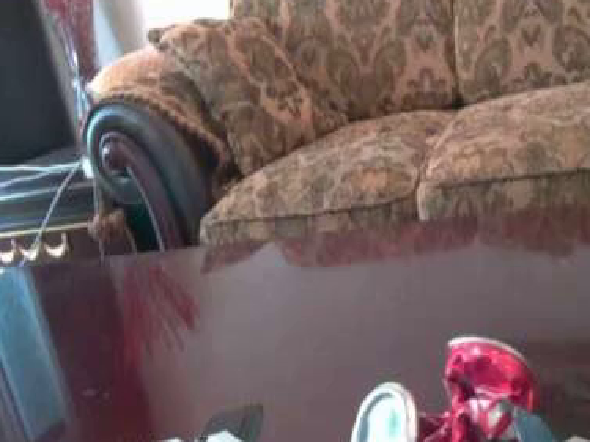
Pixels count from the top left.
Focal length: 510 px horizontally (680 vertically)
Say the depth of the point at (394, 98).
That's 152.5 cm.

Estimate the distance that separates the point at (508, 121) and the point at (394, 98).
~50.2 cm

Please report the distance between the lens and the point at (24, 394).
About 51.0 cm.

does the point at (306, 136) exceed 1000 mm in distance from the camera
Yep.

